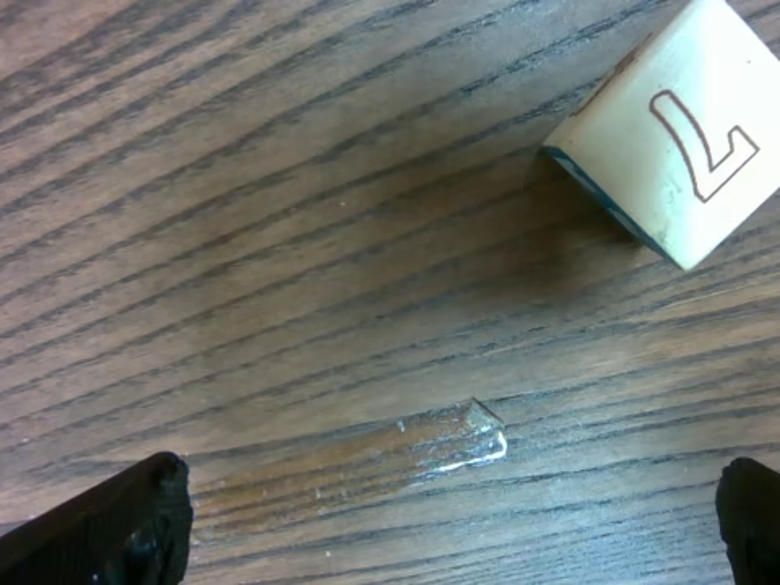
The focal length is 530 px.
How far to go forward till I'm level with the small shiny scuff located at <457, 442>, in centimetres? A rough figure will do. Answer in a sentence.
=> For the fingertips to be even with the small shiny scuff located at <457, 442>, the arm must advance 3 cm.
